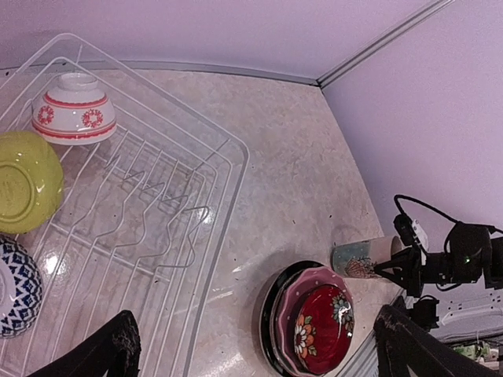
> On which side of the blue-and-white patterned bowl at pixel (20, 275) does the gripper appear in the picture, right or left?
right
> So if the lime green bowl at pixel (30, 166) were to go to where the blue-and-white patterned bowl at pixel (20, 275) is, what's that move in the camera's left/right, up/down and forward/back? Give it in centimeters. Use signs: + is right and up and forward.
(-1.9, -10.5, -0.7)
